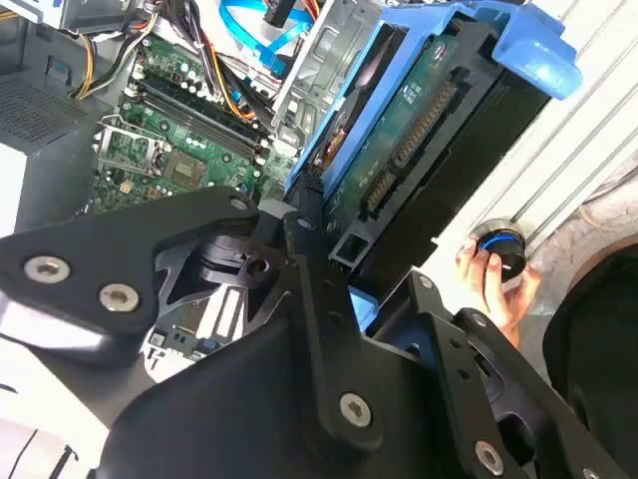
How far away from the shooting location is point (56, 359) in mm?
60

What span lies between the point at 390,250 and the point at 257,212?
0.044 meters

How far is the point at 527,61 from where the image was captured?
92 millimetres

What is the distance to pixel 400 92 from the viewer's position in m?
0.130

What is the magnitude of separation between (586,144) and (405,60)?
0.436 m

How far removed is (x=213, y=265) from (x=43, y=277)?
50 millimetres

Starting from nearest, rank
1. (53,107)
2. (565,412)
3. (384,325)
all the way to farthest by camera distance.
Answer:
(565,412)
(384,325)
(53,107)

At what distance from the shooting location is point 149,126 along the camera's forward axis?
44.0 cm

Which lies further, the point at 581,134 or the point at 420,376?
the point at 581,134

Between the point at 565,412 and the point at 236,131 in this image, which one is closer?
the point at 565,412

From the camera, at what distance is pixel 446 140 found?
0.108m

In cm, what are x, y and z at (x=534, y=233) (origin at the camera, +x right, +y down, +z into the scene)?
(28.7, -0.6, 51.9)

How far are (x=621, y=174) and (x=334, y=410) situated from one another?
1.924ft

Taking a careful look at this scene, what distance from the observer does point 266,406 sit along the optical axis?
0.064 metres

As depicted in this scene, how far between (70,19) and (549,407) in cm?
34.2

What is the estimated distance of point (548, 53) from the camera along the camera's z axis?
90 mm

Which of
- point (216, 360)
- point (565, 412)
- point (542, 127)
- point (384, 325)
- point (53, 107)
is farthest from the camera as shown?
point (542, 127)

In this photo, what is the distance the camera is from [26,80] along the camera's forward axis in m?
0.394

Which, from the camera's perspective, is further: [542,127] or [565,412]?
[542,127]

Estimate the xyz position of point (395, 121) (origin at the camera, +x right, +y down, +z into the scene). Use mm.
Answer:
(25, -37, 125)

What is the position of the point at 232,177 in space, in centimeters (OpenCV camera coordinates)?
(-10.0, -7.2, 46.9)

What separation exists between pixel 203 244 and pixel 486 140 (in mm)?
80

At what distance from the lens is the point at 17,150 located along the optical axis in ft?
1.021
